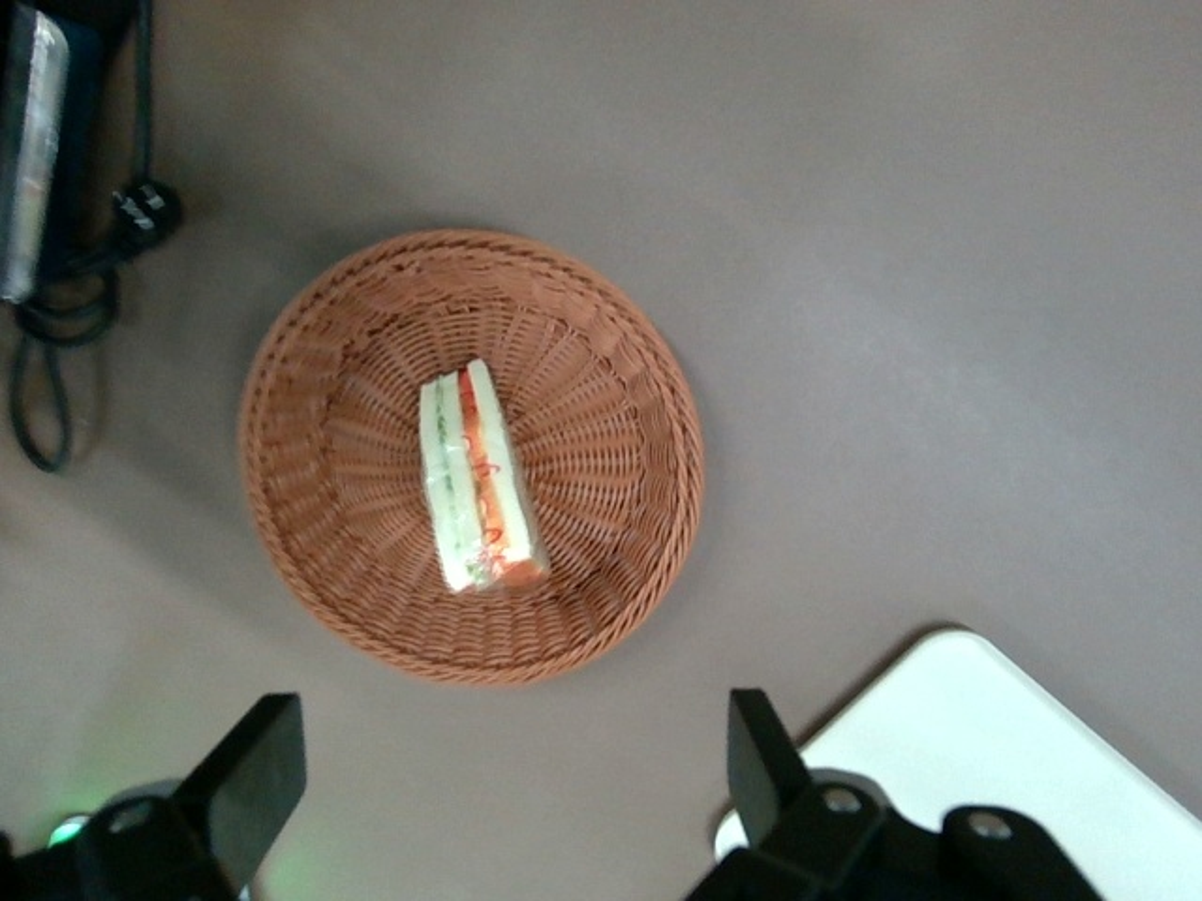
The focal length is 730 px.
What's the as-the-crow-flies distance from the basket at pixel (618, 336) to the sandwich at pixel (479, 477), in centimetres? Best guess: 12.0 centimetres.
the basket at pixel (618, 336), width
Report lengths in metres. The basket at pixel (618, 336): about 0.291 metres.
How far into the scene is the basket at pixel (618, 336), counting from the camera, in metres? 0.445 metres or so.
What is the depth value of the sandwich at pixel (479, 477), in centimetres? The sandwich at pixel (479, 477) sits about 43.6 centimetres away.
